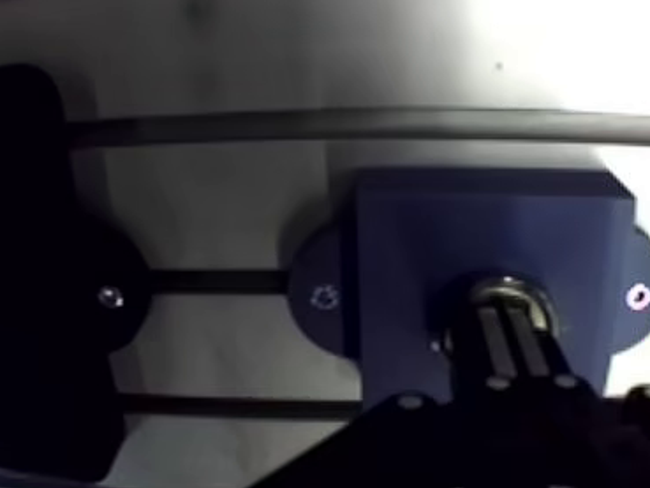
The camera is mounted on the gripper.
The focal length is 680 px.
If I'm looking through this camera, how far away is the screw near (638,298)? ~7.6 in
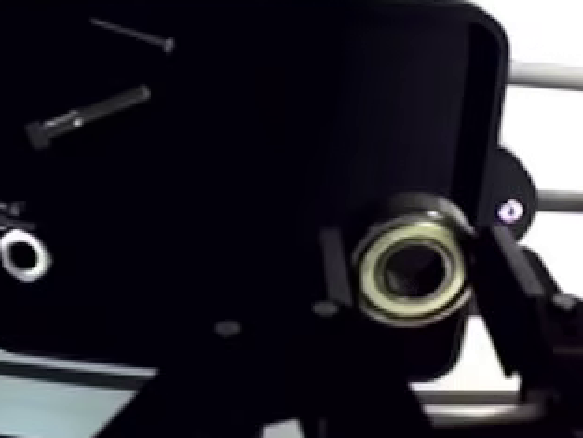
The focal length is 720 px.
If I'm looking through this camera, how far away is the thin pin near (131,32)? ~9.3 in
